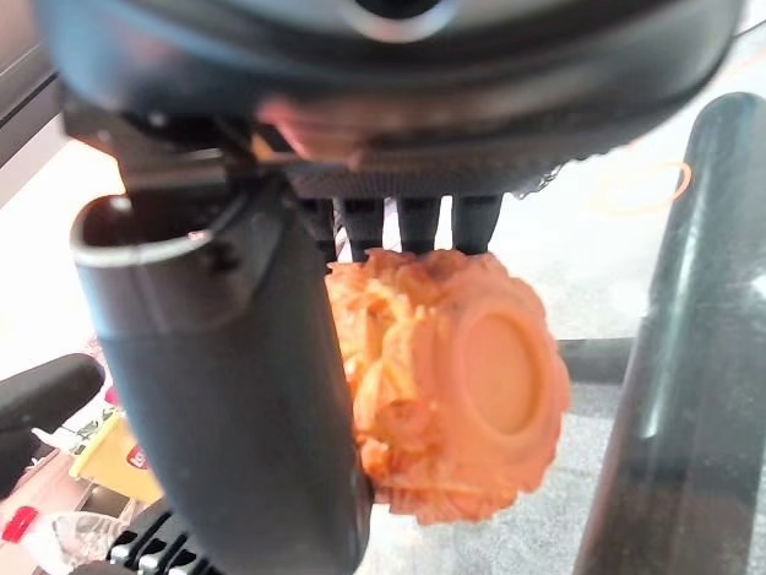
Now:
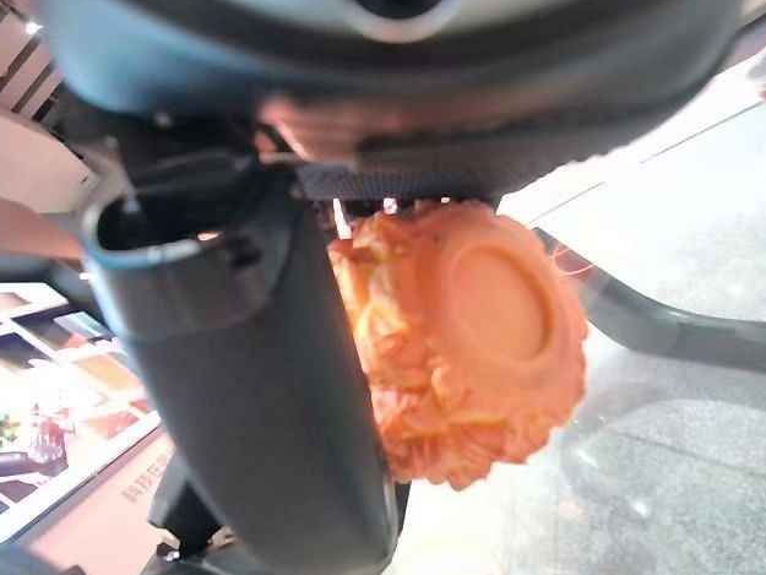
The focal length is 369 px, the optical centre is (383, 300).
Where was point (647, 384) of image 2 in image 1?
hidden
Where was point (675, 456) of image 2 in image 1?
hidden
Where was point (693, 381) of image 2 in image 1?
hidden
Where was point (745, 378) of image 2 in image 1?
hidden
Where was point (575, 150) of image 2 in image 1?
on the gripper
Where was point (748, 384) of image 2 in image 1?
hidden
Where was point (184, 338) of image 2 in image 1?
on the gripper
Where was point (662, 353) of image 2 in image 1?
hidden
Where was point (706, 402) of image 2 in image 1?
hidden
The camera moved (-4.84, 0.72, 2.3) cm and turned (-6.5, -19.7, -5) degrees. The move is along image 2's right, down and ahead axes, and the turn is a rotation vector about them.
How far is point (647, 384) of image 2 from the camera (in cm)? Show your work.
Same point in image 1: hidden, so can't triangulate
Depth by eye ≈ 62.5 cm
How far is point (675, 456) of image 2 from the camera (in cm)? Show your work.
Same point in image 1: hidden, so can't triangulate
Depth by eye ≈ 52.9 cm
